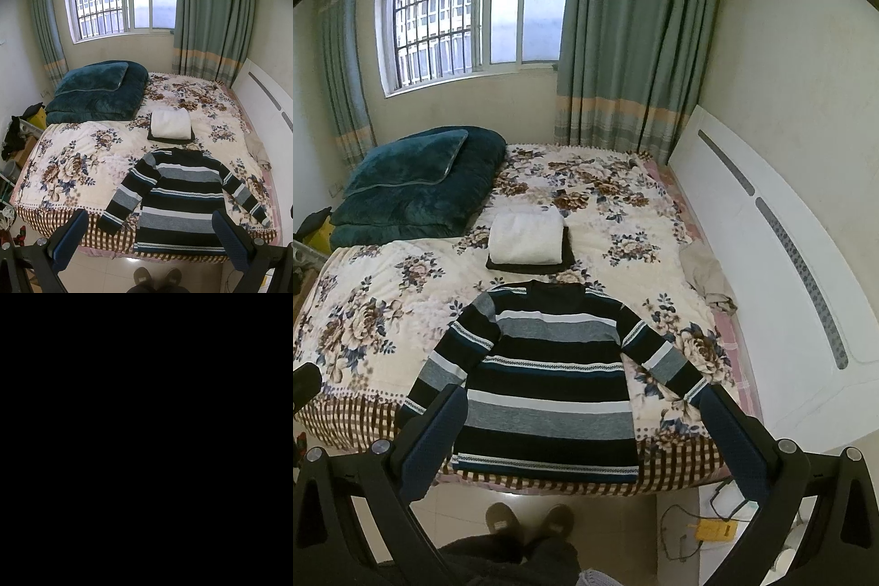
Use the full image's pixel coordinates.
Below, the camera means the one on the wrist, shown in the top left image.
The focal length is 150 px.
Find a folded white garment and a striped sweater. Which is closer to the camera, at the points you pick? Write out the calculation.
Folded white garment: at (171, 123), depth ≈ 87.3 cm
Striped sweater: at (180, 195), depth ≈ 73.2 cm
Depths: 73.2 < 87.3
Closer to the camera: striped sweater
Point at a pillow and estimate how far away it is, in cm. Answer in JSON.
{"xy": [93, 77], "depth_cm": 104.4}
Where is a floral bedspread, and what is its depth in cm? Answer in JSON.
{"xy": [80, 158], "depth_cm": 86.2}
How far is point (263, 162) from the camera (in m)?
0.82
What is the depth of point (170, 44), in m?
1.31
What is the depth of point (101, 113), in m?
1.03
